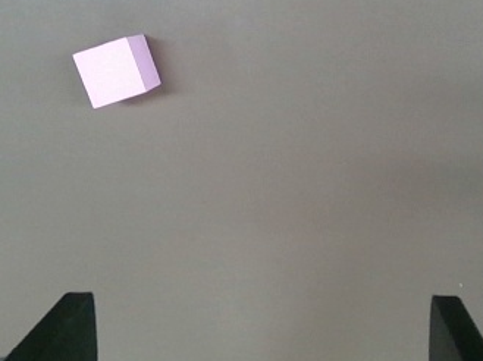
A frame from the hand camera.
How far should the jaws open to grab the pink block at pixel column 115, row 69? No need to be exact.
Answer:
Something like 0.07 m.
